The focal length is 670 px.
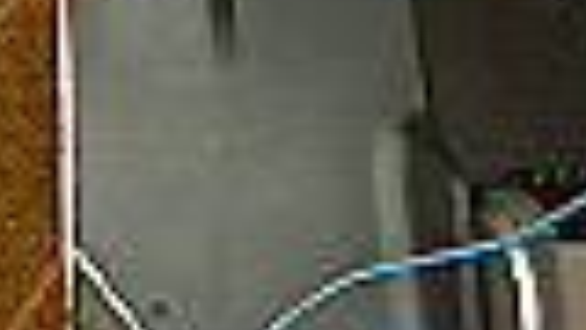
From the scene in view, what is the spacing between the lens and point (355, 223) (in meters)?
0.418

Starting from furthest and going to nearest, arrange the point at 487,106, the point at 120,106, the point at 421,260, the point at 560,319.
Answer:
the point at 487,106 > the point at 120,106 > the point at 421,260 > the point at 560,319

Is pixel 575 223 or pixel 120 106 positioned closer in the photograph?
pixel 575 223

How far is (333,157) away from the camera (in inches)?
16.78

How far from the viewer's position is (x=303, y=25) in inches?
17.35

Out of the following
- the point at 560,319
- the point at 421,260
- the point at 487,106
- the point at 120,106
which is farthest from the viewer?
the point at 487,106

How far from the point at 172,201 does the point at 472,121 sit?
0.214 metres

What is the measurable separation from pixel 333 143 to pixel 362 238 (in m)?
0.063

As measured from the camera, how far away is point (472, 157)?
1.524 ft

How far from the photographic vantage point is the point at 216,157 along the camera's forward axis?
42.2 cm

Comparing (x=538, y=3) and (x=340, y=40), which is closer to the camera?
(x=340, y=40)

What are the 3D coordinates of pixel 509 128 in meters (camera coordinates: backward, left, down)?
(-0.474, -0.160, -0.026)

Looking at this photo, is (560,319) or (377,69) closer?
(560,319)

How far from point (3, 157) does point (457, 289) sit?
50.8 cm

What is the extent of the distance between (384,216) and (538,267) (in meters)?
0.109

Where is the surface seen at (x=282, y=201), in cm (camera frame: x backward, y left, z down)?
(-41.9, 0.6, 2.2)

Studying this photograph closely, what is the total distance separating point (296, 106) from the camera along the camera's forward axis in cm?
43.1

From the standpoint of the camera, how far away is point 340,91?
17.11 inches

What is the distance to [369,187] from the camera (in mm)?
424

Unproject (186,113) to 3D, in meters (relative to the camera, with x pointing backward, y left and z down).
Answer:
(-0.425, 0.064, -0.032)

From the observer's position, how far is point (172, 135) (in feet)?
1.386

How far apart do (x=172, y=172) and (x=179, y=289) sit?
0.226ft

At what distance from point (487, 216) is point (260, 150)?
0.146m
